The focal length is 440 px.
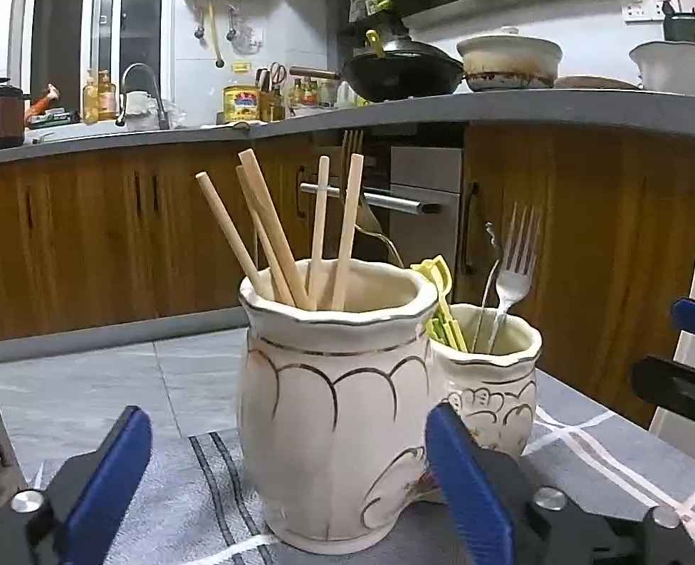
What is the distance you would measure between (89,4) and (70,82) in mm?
434

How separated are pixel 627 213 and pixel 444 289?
0.34m

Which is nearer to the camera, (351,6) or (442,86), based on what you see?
(442,86)

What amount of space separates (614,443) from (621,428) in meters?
0.03

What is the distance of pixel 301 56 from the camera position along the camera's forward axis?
6.080 feet

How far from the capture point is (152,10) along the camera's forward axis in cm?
175.7

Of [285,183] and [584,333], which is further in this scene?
[285,183]

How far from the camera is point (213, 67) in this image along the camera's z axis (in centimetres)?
187.7

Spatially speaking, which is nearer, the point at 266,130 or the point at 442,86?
the point at 442,86

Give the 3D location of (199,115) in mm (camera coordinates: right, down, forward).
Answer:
(-683, -807, 1897)

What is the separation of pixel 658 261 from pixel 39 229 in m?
1.62

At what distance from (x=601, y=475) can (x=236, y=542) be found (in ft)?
0.79

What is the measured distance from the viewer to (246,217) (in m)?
1.61

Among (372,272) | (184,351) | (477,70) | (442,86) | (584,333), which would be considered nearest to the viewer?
(372,272)

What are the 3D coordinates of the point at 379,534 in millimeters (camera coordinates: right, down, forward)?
(20, 128, 199)

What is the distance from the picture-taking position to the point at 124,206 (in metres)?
1.36

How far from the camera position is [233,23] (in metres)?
1.84

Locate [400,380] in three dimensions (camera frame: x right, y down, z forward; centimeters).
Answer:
(2.1, 3.8, 16.6)

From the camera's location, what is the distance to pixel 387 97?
1179mm

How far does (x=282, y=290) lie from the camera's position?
203mm

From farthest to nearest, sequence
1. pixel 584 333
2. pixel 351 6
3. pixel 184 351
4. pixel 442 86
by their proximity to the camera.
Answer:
pixel 351 6 → pixel 184 351 → pixel 442 86 → pixel 584 333

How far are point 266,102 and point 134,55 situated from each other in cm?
74.9

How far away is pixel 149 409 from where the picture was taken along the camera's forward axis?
113.5 centimetres
